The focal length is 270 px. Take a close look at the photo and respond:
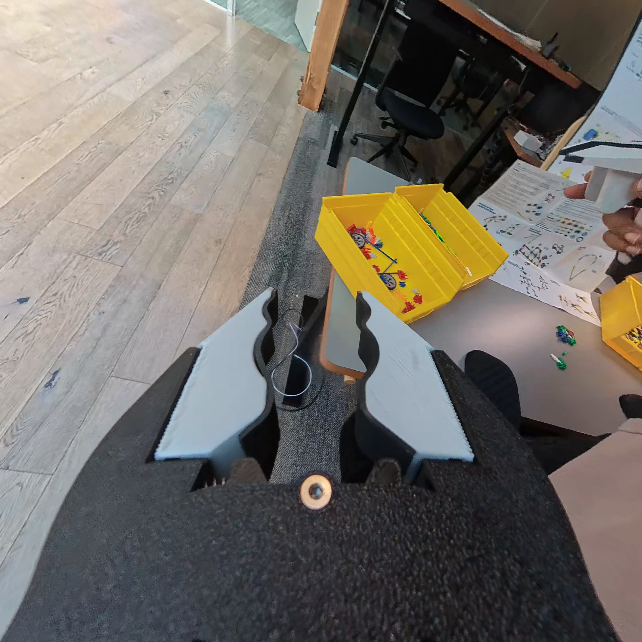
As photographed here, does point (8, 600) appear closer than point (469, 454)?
No

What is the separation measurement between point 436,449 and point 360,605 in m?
0.03

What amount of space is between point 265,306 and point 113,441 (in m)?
0.07

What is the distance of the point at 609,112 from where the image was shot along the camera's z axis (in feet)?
2.22

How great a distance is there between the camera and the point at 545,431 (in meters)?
0.63

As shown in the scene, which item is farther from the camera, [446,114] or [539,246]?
[446,114]

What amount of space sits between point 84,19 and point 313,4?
239.1 centimetres

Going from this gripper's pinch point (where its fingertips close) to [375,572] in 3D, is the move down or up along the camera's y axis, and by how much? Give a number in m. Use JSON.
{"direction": "down", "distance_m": 0.054}

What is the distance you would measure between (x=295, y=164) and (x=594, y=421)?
207.9 centimetres

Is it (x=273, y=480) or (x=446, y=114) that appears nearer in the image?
(x=273, y=480)

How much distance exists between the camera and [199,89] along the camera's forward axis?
6.547ft

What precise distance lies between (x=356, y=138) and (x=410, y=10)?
1.04 metres

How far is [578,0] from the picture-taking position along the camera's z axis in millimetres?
2635

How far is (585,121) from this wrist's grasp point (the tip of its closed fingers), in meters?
0.98

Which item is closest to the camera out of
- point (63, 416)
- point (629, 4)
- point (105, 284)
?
point (63, 416)

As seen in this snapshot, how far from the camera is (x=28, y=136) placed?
1290 millimetres

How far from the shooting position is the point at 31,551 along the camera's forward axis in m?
0.69

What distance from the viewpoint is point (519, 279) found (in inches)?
34.41

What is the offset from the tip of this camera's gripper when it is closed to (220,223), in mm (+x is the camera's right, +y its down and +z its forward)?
(-538, -509, 1289)

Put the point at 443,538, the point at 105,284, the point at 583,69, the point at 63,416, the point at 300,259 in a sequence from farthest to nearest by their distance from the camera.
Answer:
the point at 583,69 > the point at 300,259 > the point at 105,284 > the point at 63,416 > the point at 443,538

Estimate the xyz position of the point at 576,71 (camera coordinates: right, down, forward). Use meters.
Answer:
(2.949, -2.876, 3.108)

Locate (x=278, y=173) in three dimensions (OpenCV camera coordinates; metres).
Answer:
(-0.288, -1.004, 1.836)

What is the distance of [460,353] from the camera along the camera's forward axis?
613mm

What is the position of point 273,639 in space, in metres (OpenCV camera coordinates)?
(-0.006, 0.043, 0.036)

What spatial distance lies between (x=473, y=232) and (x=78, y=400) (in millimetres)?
1318

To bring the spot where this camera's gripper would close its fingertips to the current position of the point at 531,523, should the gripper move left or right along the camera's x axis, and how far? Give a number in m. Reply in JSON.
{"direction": "right", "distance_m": 0.040}

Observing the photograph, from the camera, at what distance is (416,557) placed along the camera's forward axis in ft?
0.14
